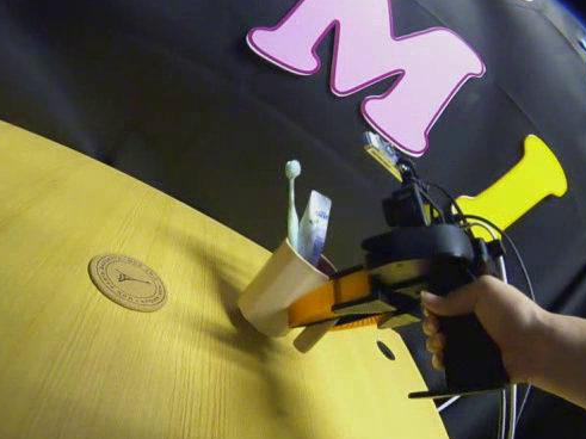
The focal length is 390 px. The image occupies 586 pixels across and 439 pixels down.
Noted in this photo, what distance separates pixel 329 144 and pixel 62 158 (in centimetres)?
44.3

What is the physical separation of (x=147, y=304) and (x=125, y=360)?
91mm

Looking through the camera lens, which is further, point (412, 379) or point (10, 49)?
point (412, 379)

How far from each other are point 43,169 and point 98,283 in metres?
0.268

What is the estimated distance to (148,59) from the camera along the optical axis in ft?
1.727

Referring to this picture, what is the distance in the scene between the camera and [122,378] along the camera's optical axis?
24.0 cm

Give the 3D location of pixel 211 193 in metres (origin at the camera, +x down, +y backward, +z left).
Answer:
(-0.052, -0.670, 0.141)

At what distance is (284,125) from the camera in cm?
62.6

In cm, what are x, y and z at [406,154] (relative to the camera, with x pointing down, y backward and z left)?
(-13.9, -68.2, -21.7)

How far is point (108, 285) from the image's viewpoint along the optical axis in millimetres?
328

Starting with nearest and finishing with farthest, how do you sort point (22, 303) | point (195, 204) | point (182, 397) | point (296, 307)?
1. point (22, 303)
2. point (182, 397)
3. point (296, 307)
4. point (195, 204)

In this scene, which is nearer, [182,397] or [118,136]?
[182,397]

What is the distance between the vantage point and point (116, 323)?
0.950 feet

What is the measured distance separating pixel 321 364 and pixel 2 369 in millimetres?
407

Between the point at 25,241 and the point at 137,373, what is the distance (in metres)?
0.189

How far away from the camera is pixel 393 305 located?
13.79 inches

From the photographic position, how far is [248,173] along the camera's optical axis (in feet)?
2.172

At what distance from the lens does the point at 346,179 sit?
694mm

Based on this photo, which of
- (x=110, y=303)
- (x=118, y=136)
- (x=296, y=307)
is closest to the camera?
(x=110, y=303)

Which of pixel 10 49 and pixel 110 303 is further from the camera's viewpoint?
pixel 10 49

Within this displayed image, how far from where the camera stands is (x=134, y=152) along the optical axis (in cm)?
60.8

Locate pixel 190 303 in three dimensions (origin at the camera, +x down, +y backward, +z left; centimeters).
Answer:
(10.5, -39.8, 11.1)

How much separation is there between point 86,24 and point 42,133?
0.780ft
